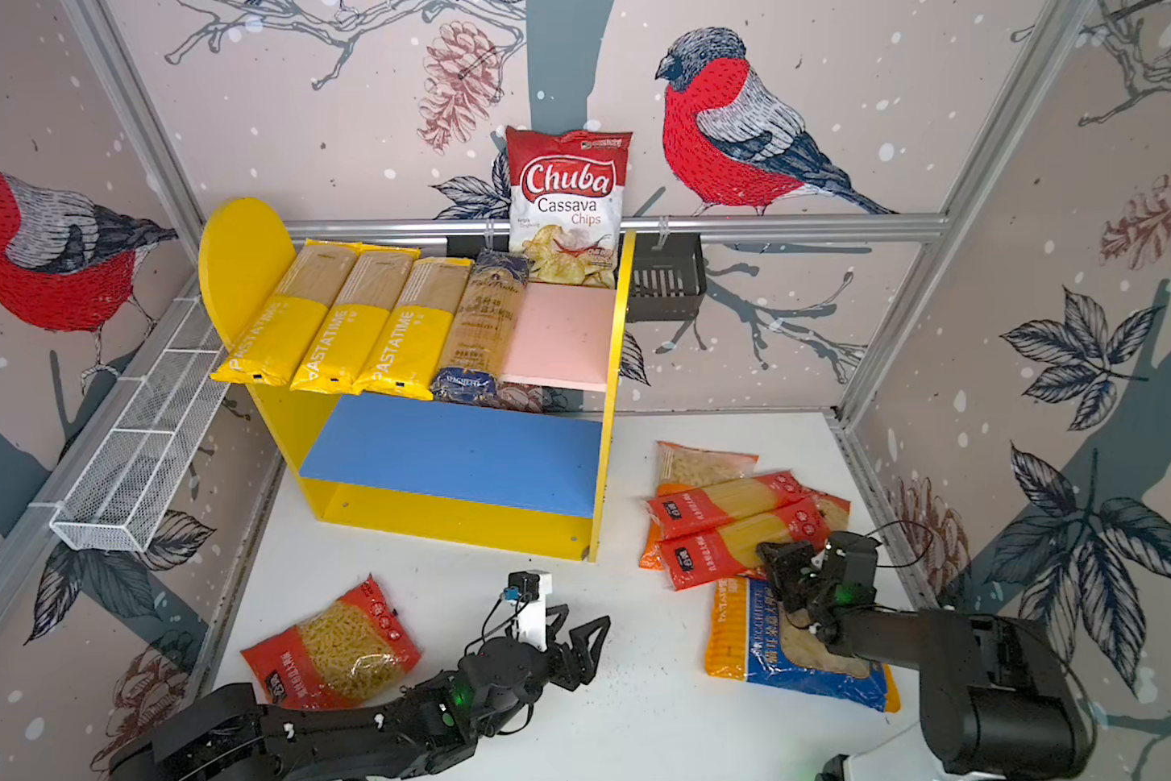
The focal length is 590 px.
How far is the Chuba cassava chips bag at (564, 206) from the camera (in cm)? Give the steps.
Actual span: about 16.8 cm
Edge pixels: (508, 202), (621, 211)
Span in pixels = sqrt((621 - 508)^2 + (211 - 202)^2) = 113 px
Distance = focal length * actual span / span in pixels = 590 * 16.8 / 113 = 87.7 cm
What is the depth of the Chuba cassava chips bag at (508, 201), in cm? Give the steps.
Actual span: about 22.9 cm
Edge pixels: (505, 126), (512, 276)
Span in pixels = sqrt((512 - 505)^2 + (276 - 126)^2) = 150 px
Distance = focal length * actual span / span in pixels = 590 * 22.9 / 150 = 90.1 cm
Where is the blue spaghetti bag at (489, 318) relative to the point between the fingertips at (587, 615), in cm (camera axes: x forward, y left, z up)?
-3.2, 12.8, 38.8
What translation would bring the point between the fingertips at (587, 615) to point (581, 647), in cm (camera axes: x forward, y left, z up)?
-9.2, 1.5, -1.5
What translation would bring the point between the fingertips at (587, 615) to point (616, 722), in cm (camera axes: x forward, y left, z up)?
6.4, -4.7, -17.1
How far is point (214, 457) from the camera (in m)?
1.020
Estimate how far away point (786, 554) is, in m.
0.858
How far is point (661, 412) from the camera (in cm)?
126.4
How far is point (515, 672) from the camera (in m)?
0.600
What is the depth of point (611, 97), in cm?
84.2
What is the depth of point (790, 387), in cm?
122.8
